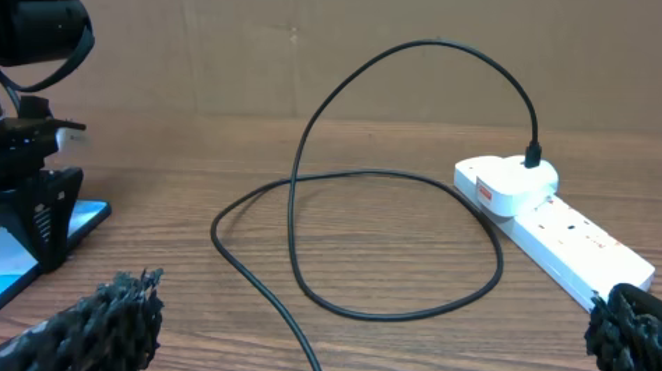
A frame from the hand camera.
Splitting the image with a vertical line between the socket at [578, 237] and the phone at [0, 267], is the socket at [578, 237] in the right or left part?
Right

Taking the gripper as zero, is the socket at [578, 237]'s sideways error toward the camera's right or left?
Right

